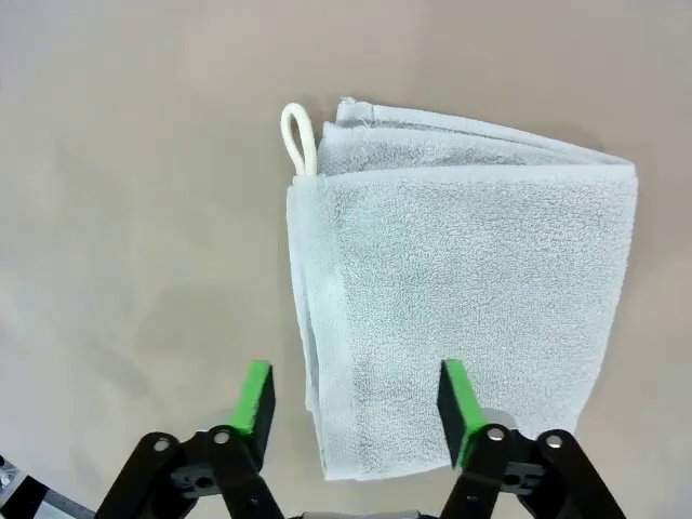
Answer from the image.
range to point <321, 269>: 0.200 m
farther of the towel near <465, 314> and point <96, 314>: point <96, 314>
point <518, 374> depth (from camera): 0.215 m
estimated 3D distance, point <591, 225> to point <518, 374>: 0.098 m
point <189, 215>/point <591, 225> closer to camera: point <591, 225>
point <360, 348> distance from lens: 0.215 m
